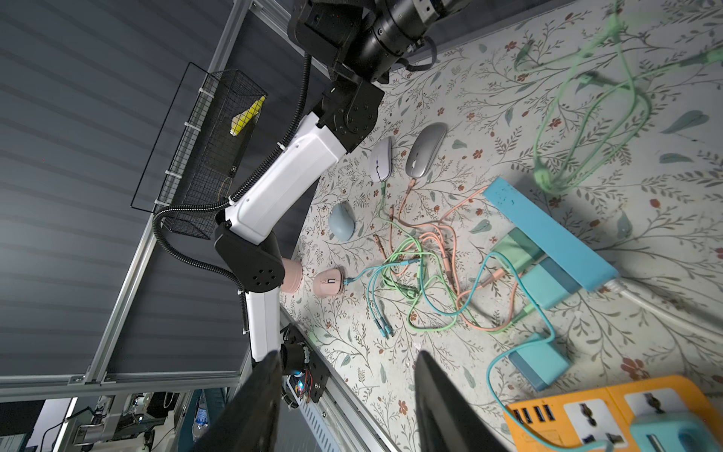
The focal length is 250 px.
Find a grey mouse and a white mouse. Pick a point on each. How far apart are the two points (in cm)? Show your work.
Grey mouse: pixel (425, 146), depth ≈ 50.4 cm
White mouse: pixel (380, 157), depth ≈ 60.4 cm
Difference across the image ≈ 7.9 cm
Depth difference = 60.4 - 50.4 = 10.0 cm
Total distance = √(difference across the image² + depth difference²) = √(7.9² + 10.0²) = 12.7 cm
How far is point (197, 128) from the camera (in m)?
0.65
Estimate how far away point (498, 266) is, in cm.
36.6
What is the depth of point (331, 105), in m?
0.30
